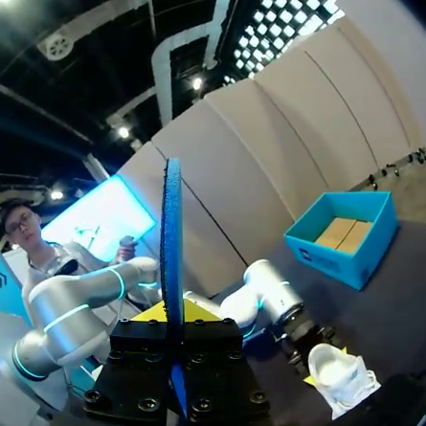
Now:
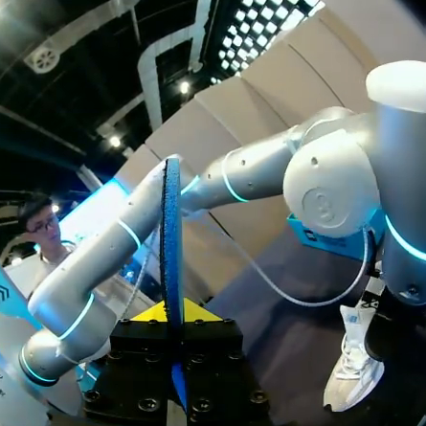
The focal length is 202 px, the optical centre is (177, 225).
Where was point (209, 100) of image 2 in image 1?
[218, 102]
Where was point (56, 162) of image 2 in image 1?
[63, 149]
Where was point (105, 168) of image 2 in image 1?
[112, 158]
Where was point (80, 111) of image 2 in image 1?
[91, 100]
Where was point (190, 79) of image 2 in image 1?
[203, 76]
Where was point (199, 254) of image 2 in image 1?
[197, 254]
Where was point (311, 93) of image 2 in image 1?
[324, 102]
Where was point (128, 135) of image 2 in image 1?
[137, 127]
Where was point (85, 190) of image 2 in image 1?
[90, 178]
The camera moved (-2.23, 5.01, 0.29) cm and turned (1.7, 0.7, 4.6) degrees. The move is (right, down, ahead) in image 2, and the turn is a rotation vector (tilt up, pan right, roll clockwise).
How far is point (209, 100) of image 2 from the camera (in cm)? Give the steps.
Match in image 1: (218, 102)
Lens distortion: too large to triangulate
Estimated depth ≈ 167.3 cm
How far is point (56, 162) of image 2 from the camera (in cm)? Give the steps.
Match in image 1: (63, 149)
Lens distortion: too large to triangulate
Estimated depth ≈ 458.0 cm
